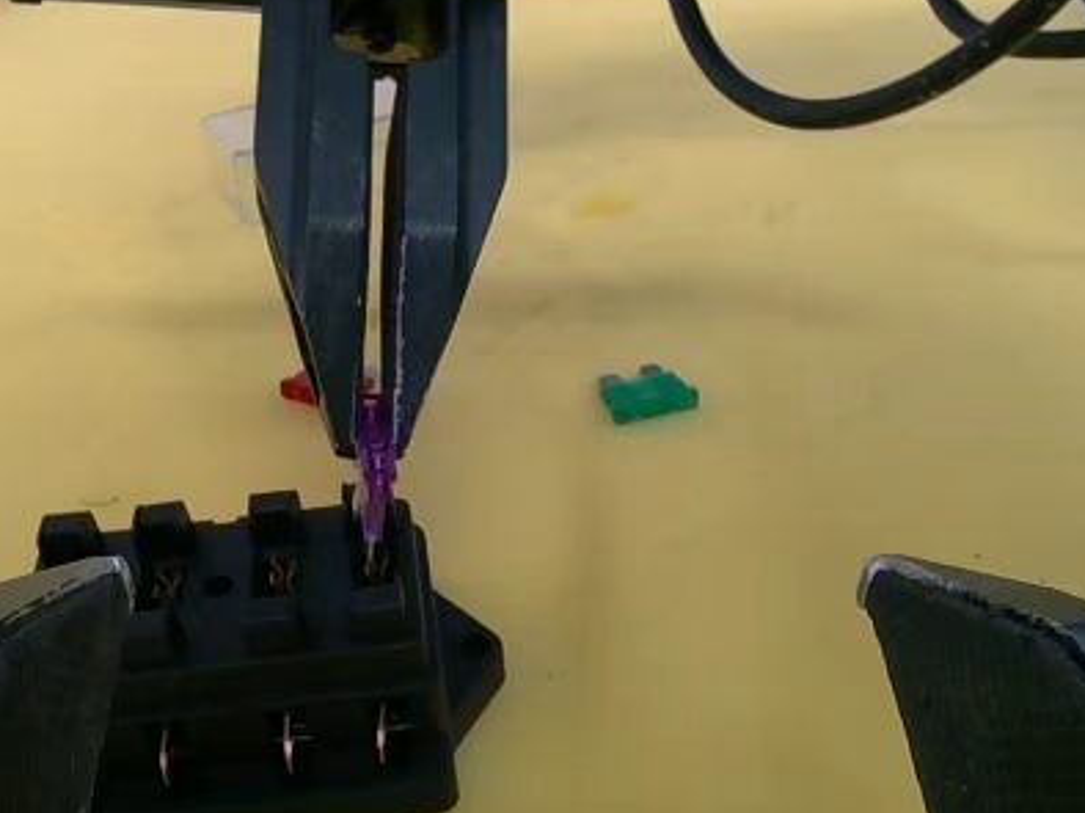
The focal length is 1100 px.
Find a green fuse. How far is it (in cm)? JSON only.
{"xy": [654, 392], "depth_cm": 22.7}
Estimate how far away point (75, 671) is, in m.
0.089
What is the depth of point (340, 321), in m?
0.147
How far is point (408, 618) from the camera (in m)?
0.153
